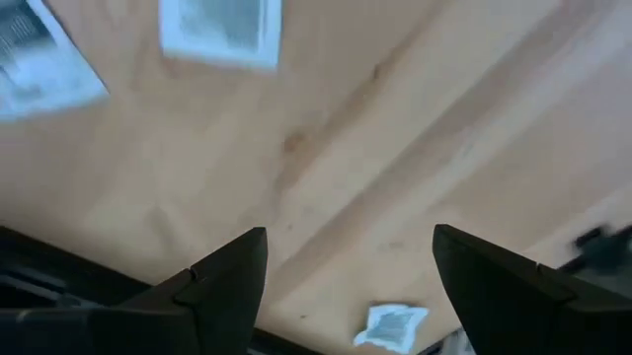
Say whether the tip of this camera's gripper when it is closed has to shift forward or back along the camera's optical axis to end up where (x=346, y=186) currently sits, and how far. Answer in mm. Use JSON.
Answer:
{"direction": "forward", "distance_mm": 85}

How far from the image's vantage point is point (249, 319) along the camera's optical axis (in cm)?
8.7

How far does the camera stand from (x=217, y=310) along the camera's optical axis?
68mm

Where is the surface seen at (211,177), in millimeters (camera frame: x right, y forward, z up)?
(-62, 185, 2)

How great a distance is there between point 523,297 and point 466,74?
13.0 centimetres

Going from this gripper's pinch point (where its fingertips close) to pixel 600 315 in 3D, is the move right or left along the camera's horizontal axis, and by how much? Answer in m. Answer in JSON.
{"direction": "right", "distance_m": 0.034}

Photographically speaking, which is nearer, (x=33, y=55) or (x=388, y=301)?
(x=33, y=55)

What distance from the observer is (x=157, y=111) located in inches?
6.37

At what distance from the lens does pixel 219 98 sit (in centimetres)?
16.0

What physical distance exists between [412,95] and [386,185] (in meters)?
0.057

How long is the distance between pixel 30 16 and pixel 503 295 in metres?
0.200

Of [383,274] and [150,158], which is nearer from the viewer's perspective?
[150,158]

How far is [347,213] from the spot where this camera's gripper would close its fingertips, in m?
0.097

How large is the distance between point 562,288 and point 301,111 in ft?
0.435

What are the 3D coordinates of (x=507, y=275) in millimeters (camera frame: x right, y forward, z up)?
(41, 69, -21)

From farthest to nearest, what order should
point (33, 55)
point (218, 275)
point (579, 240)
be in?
point (579, 240) > point (33, 55) > point (218, 275)

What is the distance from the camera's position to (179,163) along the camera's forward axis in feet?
0.585

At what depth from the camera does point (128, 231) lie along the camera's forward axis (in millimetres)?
200

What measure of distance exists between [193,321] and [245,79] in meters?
0.125

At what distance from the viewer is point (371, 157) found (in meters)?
0.185

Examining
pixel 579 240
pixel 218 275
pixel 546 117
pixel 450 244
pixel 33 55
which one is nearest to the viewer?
pixel 218 275

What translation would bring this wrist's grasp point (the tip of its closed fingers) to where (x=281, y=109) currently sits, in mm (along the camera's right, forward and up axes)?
(-29, 56, 56)

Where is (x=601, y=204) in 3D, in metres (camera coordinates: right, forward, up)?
(0.196, 0.219, -0.016)

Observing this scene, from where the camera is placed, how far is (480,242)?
8.7cm

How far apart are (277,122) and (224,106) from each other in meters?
0.028

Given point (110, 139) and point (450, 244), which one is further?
point (110, 139)

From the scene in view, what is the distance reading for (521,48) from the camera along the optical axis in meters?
0.158
